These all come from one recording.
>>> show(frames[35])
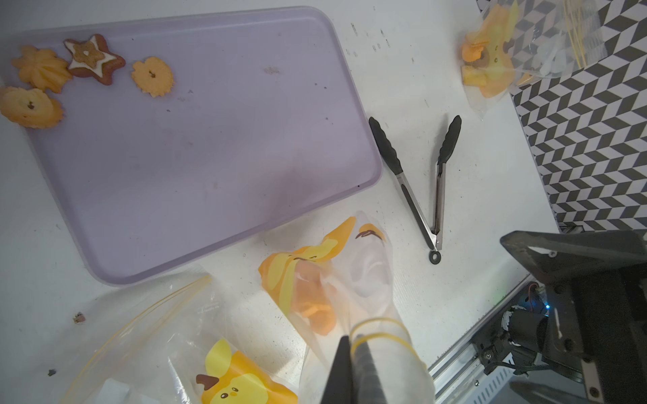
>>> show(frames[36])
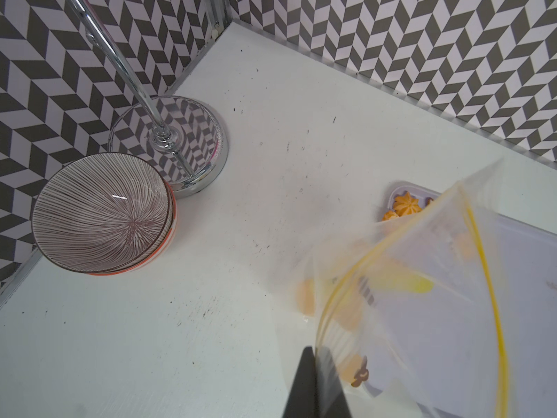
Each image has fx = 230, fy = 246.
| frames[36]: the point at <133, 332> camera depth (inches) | 11.1 |
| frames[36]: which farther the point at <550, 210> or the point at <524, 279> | point at <550, 210> |
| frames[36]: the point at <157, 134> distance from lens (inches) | 12.7 |
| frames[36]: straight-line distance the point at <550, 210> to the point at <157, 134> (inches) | 24.8 |
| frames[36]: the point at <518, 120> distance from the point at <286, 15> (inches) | 17.3 |
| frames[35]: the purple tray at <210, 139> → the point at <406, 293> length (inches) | 14.7 |
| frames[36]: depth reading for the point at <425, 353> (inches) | 10.7 |
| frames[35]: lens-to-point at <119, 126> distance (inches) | 10.7 |
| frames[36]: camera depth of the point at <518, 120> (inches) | 14.6 |
